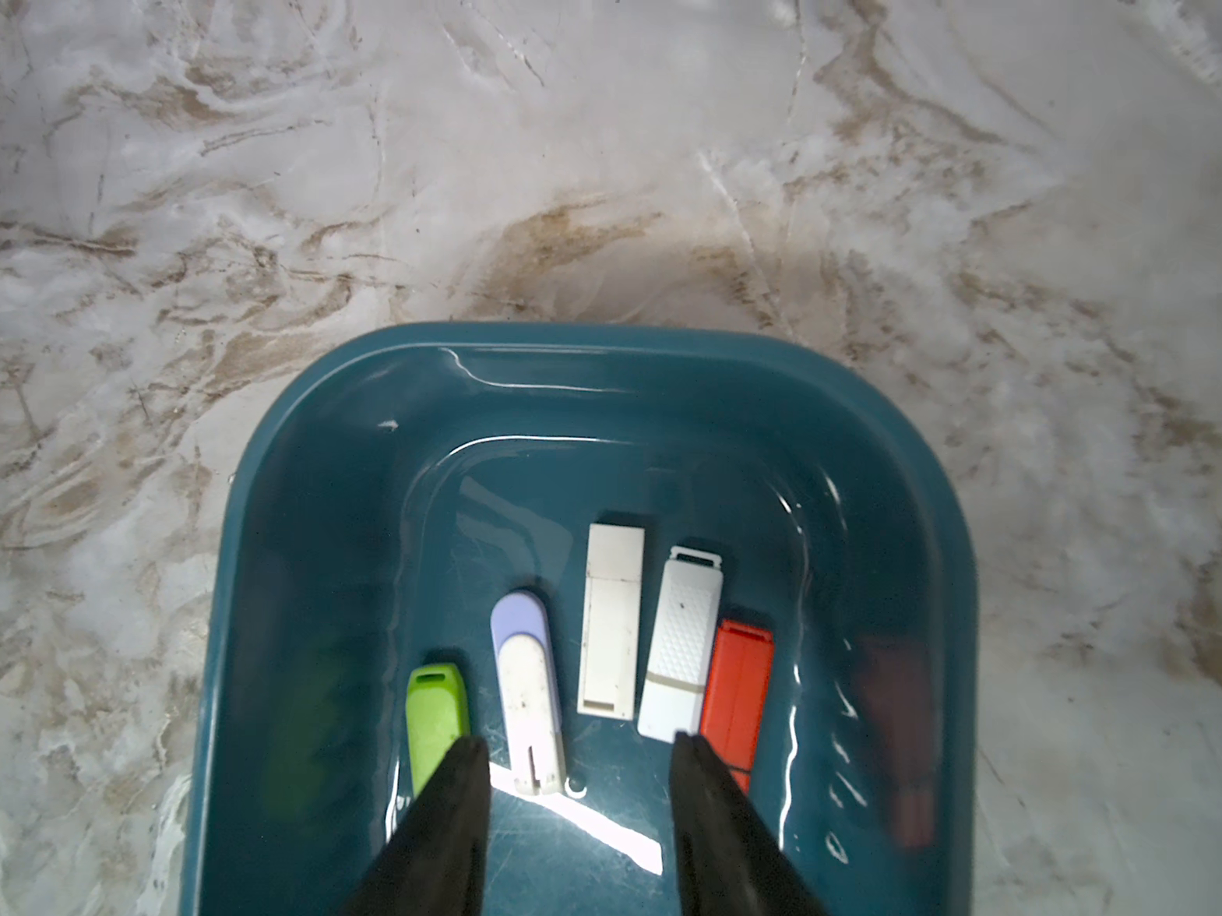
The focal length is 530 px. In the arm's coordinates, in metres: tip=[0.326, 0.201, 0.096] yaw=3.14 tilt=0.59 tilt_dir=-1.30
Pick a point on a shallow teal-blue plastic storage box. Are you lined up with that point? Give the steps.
Shallow teal-blue plastic storage box: at (434, 462)
Where the gripper would land: (626, 663)
Offset right in the image ≈ -0.066 m
Offset up in the image ≈ 0.060 m
Image right, in the arm's axes = (cos(yaw), sin(yaw)) = (cos(3.14), sin(3.14)) = (-1.000, 0.002)
Image up, in the arm's axes = (-sin(yaw), cos(yaw)) = (-0.002, -1.000)
Move = offset right × image right + offset up × image up = -0.066 × (-1.000, 0.002) + 0.060 × (-0.002, -1.000) = (0.066, -0.060) m
Goal = tip + move = (0.326, 0.201) + (0.066, -0.060) = (0.392, 0.141) m
Distance to move = √(0.066² + (-0.060)²) = 0.089 m
Lined up (within 0.02 m)? 0.089 ≥ 0.02, so no
